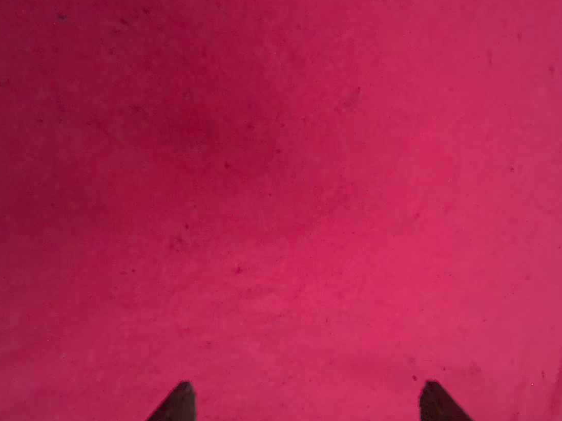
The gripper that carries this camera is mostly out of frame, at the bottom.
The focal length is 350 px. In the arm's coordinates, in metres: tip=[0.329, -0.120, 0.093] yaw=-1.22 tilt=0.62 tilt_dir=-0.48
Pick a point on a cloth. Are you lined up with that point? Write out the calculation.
Cloth: pixel (282, 157)
Where the gripper would land if it went straight down: (225, 313)
Error right in the picture ~ 0.030 m
Error up in the picture ~ 0.069 m
Picture right, in the arm's axes = (cos(yaw), sin(yaw)) = (cos(-1.22), sin(-1.22)) = (0.344, -0.939)
Picture up, in the arm's axes = (-sin(yaw), cos(yaw)) = (0.939, 0.344)
Move = error right * picture right + error up * picture up = 0.030 * (0.344, -0.939) + 0.069 * (0.939, 0.344) = (0.075, -0.004) m
Target = tip + move = (0.329, -0.120) + (0.075, -0.004) = (0.404, -0.124) m
Length of the move = sqrt(0.075**2 + (-0.004)**2) = 0.075 m
Lined up (within 0.02 m)? 0.075 >= 0.02, so no
